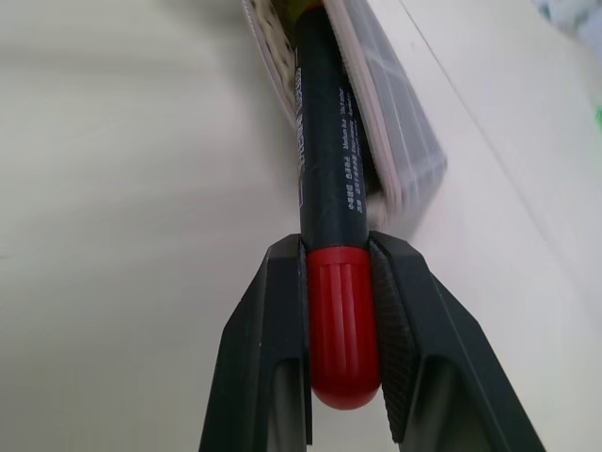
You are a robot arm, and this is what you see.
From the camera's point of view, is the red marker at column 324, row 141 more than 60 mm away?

yes

